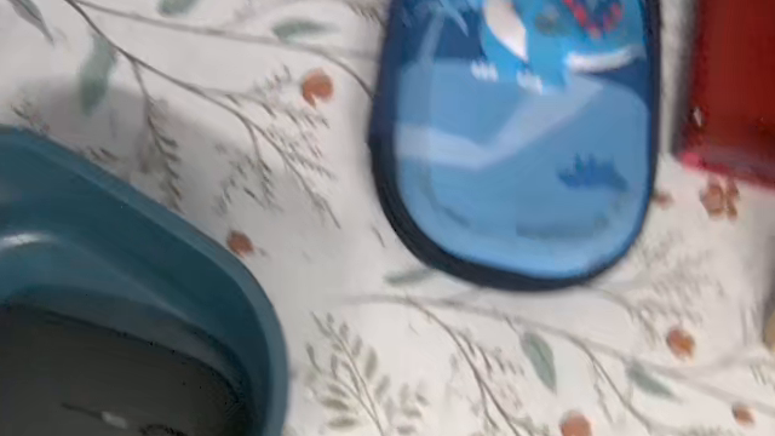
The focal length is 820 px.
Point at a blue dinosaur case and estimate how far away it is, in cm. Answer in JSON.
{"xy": [521, 57], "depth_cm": 31.8}
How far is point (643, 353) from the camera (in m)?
0.311
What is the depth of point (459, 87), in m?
0.316
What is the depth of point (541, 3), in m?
0.321
